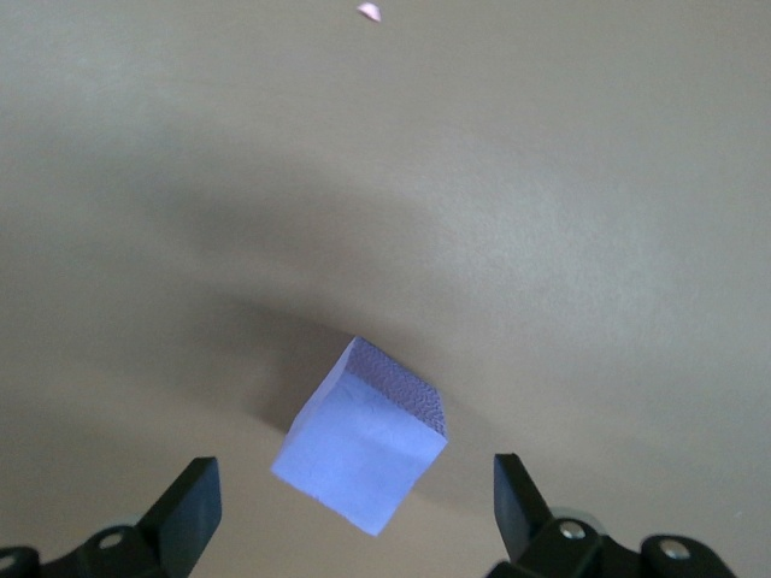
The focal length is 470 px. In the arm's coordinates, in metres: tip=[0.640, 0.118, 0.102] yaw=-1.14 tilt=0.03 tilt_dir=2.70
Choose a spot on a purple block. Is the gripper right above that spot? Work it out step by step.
Purple block: pixel (368, 432)
Going straight down, the gripper lands at: (365, 409)
Error right in the image: about 0.000 m
Error up in the image: about -0.011 m
Image right, in the arm's axes = (cos(yaw), sin(yaw)) = (cos(-1.14), sin(-1.14)) = (0.418, -0.909)
Image up, in the arm's axes = (-sin(yaw), cos(yaw)) = (0.909, 0.418)
Move = error right * image right + error up * image up = 0.000 * (0.418, -0.909) + (-0.011) * (0.909, 0.418) = (-0.010, -0.005) m
New position = tip + move = (0.640, 0.118) + (-0.010, -0.005) = (0.630, 0.113) m
Length of the move = sqrt((-0.010)^2 + (-0.005)^2) = 0.011 m
Lined up (within 0.02 m)? 0.011 < 0.02, so yes
